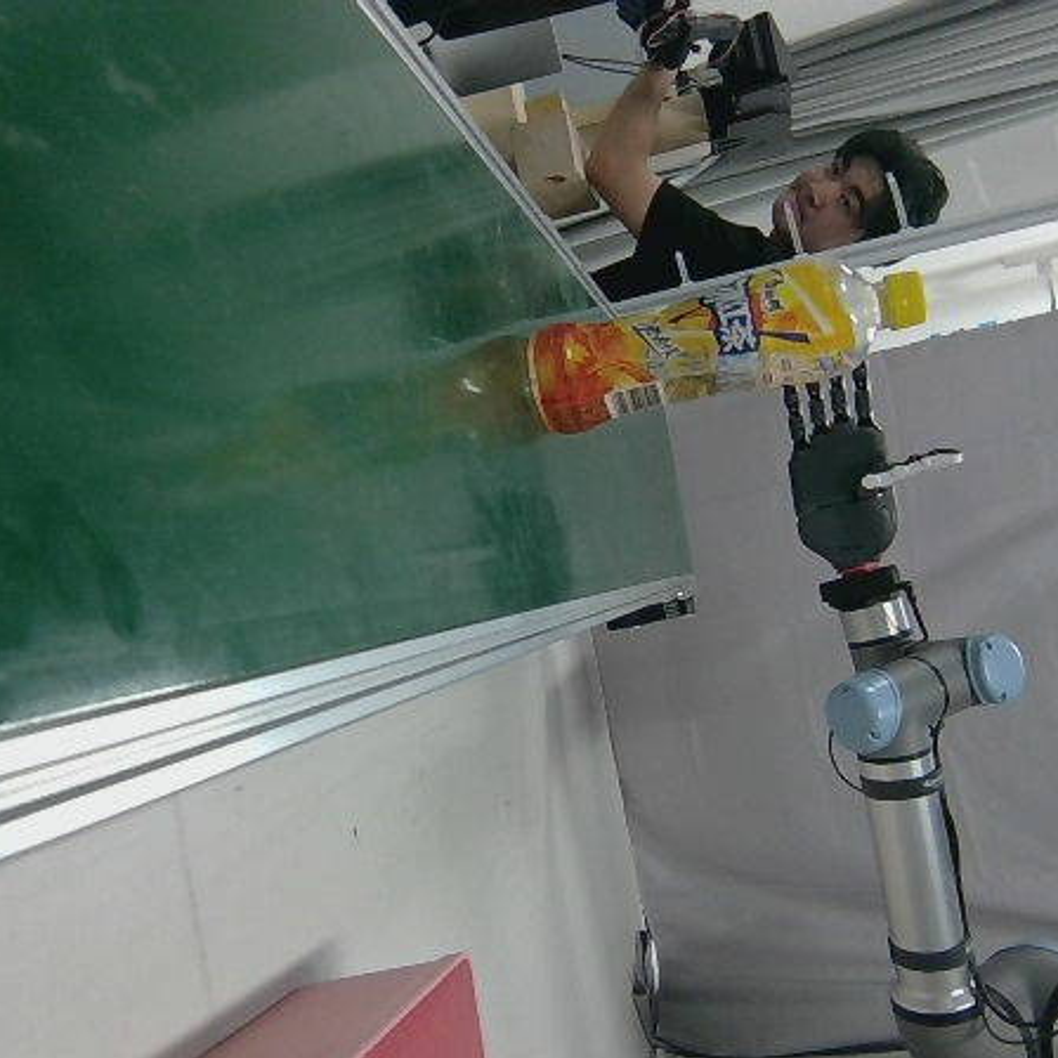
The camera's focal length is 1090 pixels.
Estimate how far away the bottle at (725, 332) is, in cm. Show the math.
Physical size ~ 6.0 cm
Endpoints: (716, 289), (737, 388)
Size in the image = sqrt((737 - 716)**2 + (388 - 289)**2) = 101 px
Depth = focal length * physical size / size in the image = 1090 * 6.0 / 101 = 64.8 cm
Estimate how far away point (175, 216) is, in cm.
24.7
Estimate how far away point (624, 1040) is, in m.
1.389
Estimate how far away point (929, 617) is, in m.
1.532
